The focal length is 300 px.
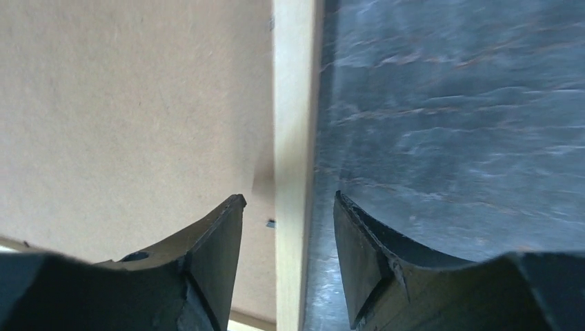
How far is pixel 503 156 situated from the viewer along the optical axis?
0.397 feet

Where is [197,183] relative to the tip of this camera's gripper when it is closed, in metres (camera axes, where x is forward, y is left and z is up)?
(0.023, 0.052, 0.007)

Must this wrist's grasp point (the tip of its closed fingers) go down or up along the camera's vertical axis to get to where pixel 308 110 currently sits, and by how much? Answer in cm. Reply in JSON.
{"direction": "up", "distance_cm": 4.1}

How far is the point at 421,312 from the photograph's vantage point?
0.181ft

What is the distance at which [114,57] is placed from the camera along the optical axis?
147mm

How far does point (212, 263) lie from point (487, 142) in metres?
0.114

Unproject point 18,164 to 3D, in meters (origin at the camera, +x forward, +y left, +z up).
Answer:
(0.219, 0.201, 0.002)

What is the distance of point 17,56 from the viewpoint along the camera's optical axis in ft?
0.551

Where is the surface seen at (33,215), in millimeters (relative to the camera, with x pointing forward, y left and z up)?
(251, 218, -41)

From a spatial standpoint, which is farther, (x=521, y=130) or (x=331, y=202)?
(x=331, y=202)

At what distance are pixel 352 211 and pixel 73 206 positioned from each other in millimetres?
220

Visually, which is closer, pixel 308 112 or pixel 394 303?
pixel 394 303

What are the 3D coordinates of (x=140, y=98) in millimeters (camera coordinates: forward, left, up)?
(154, 78, 35)

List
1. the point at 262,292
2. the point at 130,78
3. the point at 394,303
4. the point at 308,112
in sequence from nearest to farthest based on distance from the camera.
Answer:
the point at 394,303 < the point at 308,112 < the point at 130,78 < the point at 262,292

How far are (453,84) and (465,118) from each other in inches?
0.60

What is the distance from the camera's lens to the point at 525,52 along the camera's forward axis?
10.3 cm

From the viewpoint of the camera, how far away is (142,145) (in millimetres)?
170

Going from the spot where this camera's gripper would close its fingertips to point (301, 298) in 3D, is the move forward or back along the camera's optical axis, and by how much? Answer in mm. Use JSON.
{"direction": "forward", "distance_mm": 44}

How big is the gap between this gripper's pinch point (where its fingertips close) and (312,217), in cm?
2.4

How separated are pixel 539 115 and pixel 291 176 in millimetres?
102

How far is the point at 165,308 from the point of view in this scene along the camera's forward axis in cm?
5.8

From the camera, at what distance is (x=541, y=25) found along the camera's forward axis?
98 mm

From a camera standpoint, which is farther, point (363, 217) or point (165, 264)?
point (363, 217)

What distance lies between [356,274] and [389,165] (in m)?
0.061

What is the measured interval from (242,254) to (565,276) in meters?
0.181

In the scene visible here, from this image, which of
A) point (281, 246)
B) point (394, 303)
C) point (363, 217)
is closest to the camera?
point (394, 303)

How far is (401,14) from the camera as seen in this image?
0.355 feet
